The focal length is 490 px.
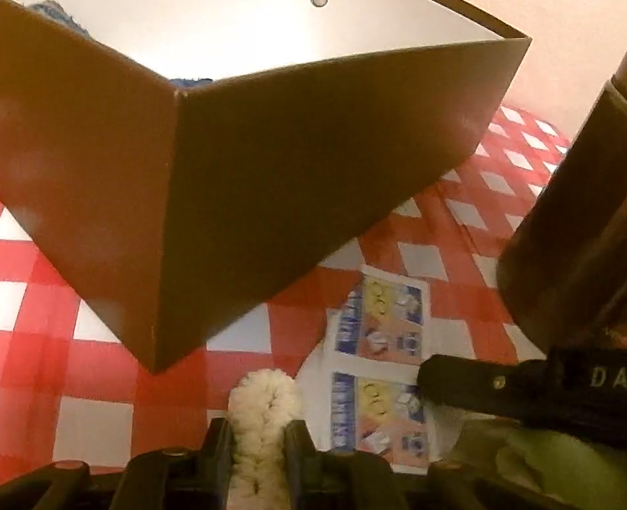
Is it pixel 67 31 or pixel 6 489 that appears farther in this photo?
pixel 67 31

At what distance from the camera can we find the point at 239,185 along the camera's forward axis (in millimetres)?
141

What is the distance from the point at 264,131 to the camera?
0.133 metres

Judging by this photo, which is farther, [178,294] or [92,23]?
[92,23]

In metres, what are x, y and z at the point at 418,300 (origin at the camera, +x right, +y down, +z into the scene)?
(0.055, 0.023, 0.252)

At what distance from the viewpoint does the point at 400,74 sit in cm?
17.8

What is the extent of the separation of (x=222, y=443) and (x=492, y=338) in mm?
180

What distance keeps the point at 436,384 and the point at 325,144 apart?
3.90 inches

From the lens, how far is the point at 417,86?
7.85 inches

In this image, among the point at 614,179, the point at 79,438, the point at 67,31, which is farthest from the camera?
the point at 614,179

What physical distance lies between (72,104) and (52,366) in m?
0.100

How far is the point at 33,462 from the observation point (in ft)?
0.447

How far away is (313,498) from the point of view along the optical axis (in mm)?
90

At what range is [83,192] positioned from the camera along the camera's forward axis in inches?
5.75

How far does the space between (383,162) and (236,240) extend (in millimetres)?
97

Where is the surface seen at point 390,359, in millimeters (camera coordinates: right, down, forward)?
(35, 46, 215)

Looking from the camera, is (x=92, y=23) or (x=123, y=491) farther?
(x=92, y=23)

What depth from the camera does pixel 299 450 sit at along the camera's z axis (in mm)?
113

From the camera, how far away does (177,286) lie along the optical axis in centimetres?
14.9

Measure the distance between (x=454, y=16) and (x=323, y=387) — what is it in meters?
0.322

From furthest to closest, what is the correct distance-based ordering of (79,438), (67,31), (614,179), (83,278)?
(614,179) → (83,278) → (79,438) → (67,31)

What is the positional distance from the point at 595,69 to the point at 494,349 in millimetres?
499

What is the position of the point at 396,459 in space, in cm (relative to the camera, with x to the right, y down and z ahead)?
(3.4, 7.8, 17.8)
